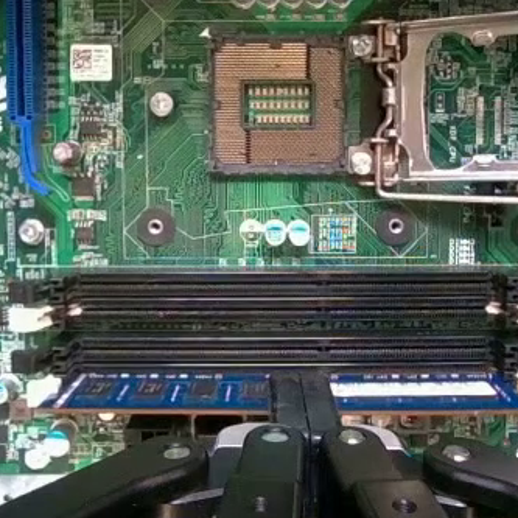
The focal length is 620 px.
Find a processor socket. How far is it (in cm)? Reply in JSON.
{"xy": [279, 103], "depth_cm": 19.0}
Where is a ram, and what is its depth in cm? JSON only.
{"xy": [237, 391], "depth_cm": 18.1}
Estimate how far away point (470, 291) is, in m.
0.189
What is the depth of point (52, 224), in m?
0.194
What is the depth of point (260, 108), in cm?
19.1
